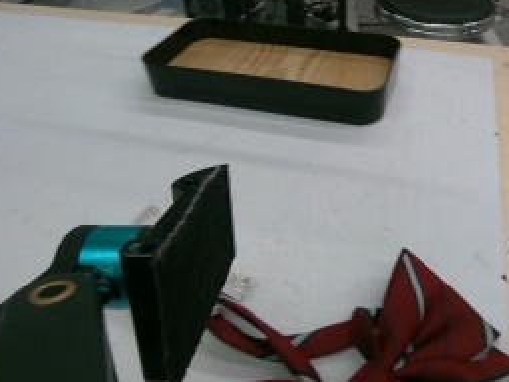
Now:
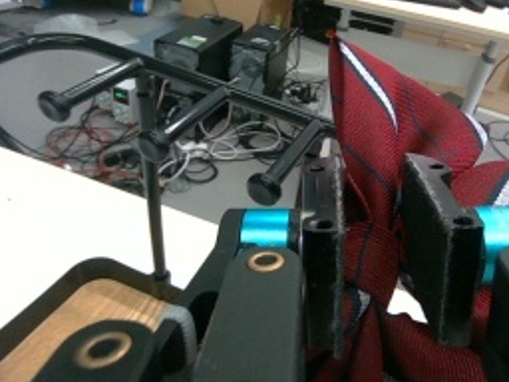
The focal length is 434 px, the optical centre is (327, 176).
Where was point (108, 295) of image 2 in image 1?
[215, 42]
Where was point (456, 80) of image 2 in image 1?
out of view
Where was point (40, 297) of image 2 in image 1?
[172, 33]
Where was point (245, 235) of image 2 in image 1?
on the gripper
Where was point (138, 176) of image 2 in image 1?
hidden
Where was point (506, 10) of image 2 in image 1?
out of view
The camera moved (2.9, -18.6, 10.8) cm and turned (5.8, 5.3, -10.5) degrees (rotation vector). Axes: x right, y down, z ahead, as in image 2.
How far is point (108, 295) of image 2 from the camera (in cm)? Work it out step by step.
In image 1: (215, 42)
Lens distortion: small
Corrected for the turn = (215, 42) rotated by (-5.8, -5.3, 10.5) degrees = (198, 64)
Disparity in y = 64 - 295 = -231 px
Pixels from centre = 64 - 176 = -112 px
Depth = (focal length × move down - pixels from centre × move ahead) / disparity = (434 × (-18.6) - (-112) × 10.8) / (-231) = (-8072.4 - (-1209.6)) / (-231) = -6862.8 / (-231) = 29.7 cm
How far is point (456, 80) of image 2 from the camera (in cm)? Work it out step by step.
In image 1: out of view, so can't triangulate
Estimated depth ≈ 178.9 cm
